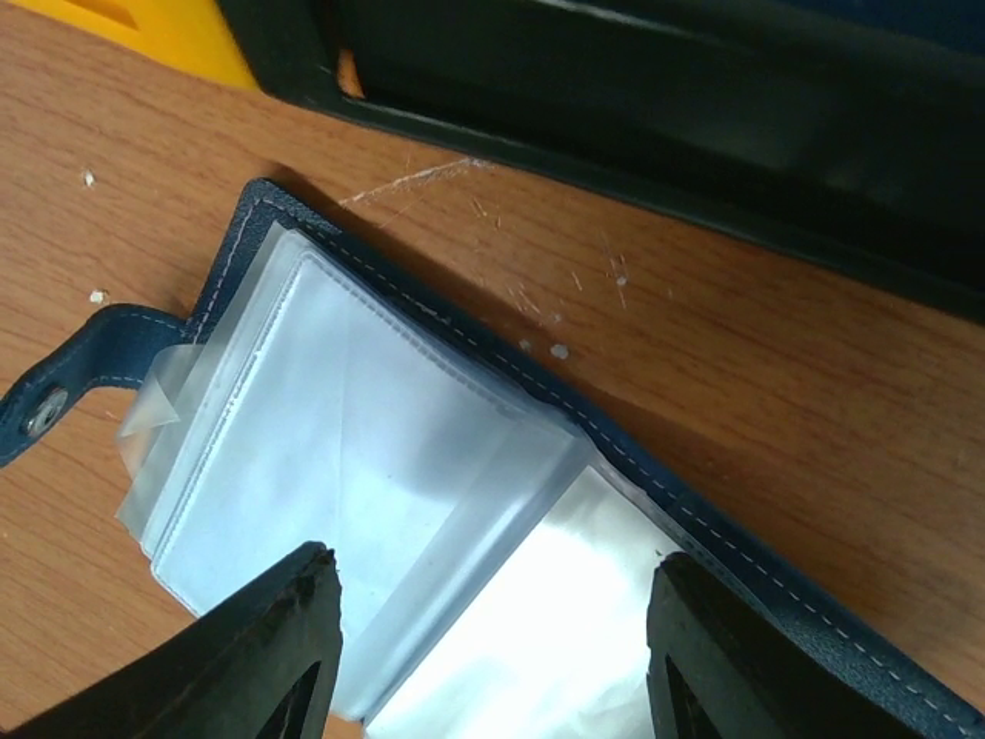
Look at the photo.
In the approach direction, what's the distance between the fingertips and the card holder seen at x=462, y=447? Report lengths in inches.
About 0.8 inches
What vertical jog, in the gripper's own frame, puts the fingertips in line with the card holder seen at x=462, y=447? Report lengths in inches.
0.4 inches up
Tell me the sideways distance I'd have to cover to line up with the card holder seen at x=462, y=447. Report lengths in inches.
0.3 inches left
